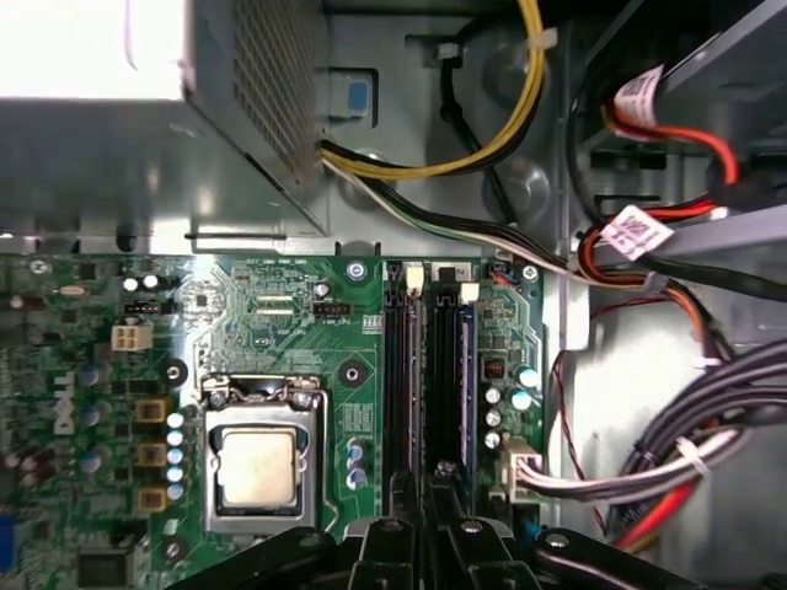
Input: A vertical line starts at the photo's centre and slides sideways. To reach a side edge without ever crossing the bumpy green board at pixel (244,318), which way should it slide, left or right?
Output: Right
Input: Stitching this image onto the right end of a panorama, would the motherboard at pixel (203,405) sit nearer the stitch line than the far edge?
Output: Yes
Input: For the silver square processor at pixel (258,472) to be deleted by the crop, which half of the frame should be trimmed off, right or left?
Output: Left
